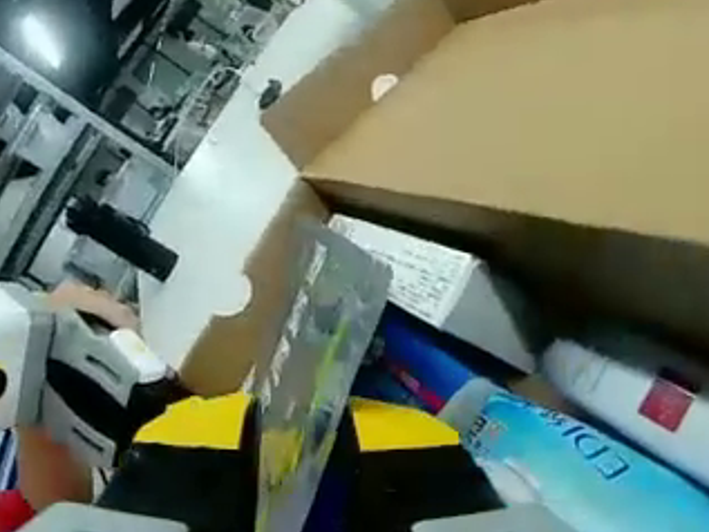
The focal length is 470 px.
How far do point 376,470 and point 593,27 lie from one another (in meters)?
0.177

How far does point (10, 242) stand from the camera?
1.786 meters

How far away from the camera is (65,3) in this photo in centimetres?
333.1

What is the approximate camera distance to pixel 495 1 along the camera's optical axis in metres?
0.241

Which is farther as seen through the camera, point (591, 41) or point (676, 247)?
point (591, 41)

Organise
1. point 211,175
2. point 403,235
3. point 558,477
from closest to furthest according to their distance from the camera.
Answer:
point 558,477 < point 403,235 < point 211,175

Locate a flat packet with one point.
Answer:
[312,338]

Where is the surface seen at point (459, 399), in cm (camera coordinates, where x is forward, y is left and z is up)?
(14.6, -3.4, -4.3)

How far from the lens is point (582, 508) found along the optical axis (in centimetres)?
10.2

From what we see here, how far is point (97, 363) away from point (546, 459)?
0.206 m

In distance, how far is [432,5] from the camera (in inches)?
10.59

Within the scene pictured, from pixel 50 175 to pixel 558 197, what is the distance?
2.289m

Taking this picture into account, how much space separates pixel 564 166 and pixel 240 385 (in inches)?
8.30

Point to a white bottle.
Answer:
[692,432]

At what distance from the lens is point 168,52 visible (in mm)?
5178

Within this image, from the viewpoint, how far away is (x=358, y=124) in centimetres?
25.1

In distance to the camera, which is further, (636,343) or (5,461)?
(5,461)

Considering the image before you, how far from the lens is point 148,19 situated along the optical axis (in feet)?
16.303

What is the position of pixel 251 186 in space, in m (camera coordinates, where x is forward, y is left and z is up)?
(0.689, 0.154, 0.118)
